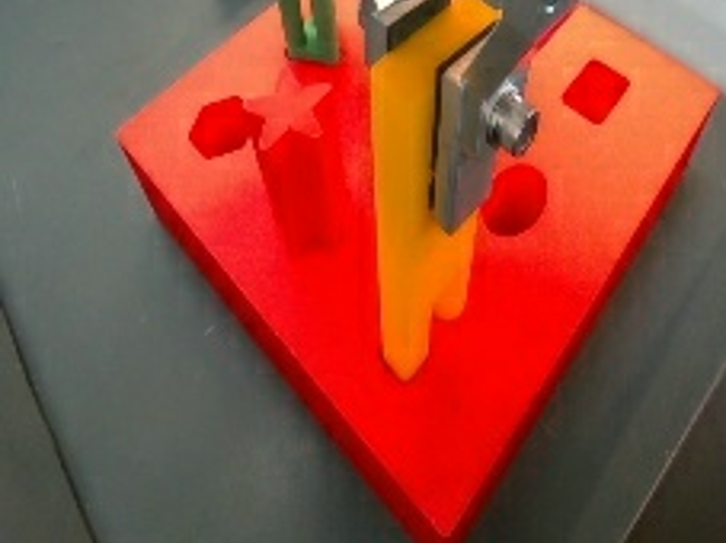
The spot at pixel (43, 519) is 2.0 cm above the work surface.
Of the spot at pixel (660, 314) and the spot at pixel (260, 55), the spot at pixel (660, 314) is lower.
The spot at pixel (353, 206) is 4.9 cm above the work surface.
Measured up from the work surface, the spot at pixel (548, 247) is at 4.9 cm.
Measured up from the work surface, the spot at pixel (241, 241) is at 4.9 cm.
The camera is 22.6 cm above the work surface.
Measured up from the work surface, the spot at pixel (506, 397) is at 4.9 cm.
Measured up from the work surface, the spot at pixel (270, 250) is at 4.9 cm.
